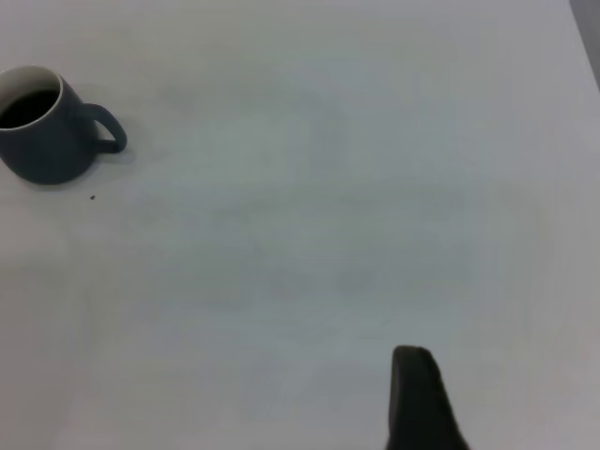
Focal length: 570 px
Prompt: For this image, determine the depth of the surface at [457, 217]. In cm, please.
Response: 53.3 centimeters

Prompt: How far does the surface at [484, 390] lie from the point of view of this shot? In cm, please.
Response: 45.2 centimeters

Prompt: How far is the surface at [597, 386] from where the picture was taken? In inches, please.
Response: 17.8 inches

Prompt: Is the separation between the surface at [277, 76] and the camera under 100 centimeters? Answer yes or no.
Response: Yes

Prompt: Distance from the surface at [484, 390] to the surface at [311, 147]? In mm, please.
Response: 279 millimeters

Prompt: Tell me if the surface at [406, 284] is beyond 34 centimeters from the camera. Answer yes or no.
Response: Yes

